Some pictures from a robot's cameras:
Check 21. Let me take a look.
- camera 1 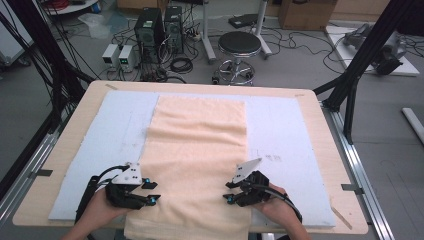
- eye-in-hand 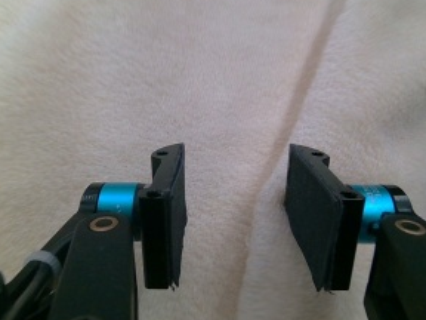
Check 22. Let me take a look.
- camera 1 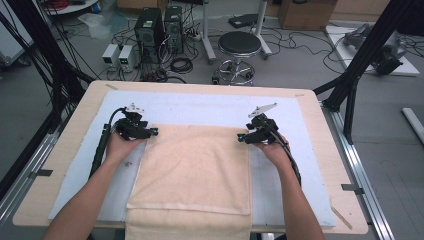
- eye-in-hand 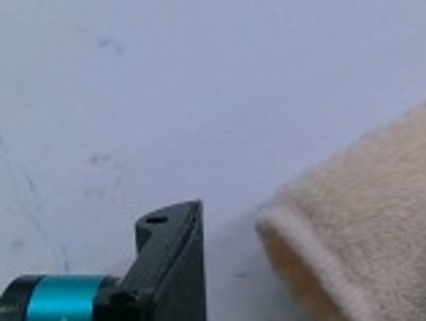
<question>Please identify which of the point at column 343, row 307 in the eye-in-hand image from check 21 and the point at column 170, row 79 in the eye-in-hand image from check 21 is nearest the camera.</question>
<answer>The point at column 343, row 307 in the eye-in-hand image from check 21, it seems.</answer>
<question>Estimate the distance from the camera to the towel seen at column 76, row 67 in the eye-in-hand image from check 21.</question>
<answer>The camera is 6.3 inches from the towel seen at column 76, row 67 in the eye-in-hand image from check 21.</answer>
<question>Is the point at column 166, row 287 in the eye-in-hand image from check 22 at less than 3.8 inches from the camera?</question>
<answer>yep</answer>
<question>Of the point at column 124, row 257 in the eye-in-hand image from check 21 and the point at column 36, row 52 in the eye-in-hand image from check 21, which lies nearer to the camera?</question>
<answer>Going with the point at column 124, row 257 in the eye-in-hand image from check 21.</answer>
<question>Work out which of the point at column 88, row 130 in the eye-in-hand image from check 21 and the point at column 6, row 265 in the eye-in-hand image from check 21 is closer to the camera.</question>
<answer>The point at column 6, row 265 in the eye-in-hand image from check 21 is closer.</answer>
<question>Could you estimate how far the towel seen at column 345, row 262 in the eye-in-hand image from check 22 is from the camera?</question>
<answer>4.0 inches or so.</answer>
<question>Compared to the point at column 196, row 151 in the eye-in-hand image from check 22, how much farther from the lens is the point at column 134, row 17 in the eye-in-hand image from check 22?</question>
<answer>Around 1.0 inches deeper.</answer>
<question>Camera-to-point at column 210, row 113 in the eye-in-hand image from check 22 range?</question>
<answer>I'd estimate 5.8 inches.</answer>
